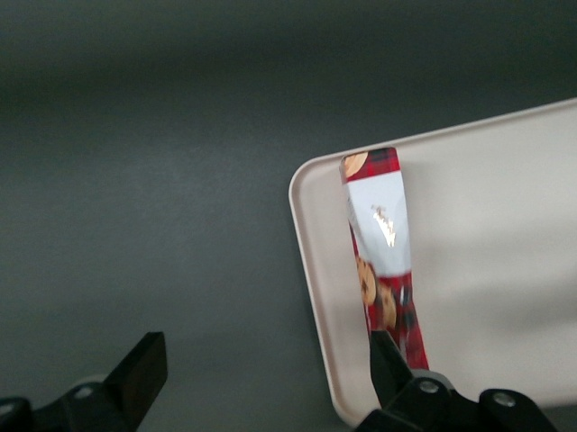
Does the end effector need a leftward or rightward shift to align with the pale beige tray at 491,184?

Right.

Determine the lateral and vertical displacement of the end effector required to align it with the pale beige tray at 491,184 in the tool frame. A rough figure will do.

20 centimeters right, 6 centimeters up.

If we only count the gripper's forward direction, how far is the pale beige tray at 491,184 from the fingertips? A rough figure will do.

17 centimeters.

